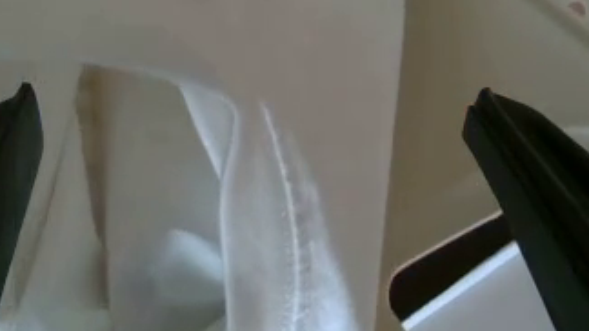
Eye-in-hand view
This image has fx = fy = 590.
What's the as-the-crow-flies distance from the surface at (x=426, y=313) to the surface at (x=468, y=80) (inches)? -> I'd say 19.9 in.
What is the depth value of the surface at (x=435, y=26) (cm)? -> Around 30.3 cm.
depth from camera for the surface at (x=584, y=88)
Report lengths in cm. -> The surface at (x=584, y=88) sits about 26.8 cm away.
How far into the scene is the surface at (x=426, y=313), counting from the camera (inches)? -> Roughly 29.0 in from the viewpoint.
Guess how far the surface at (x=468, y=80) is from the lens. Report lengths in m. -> I'd say 0.285 m.
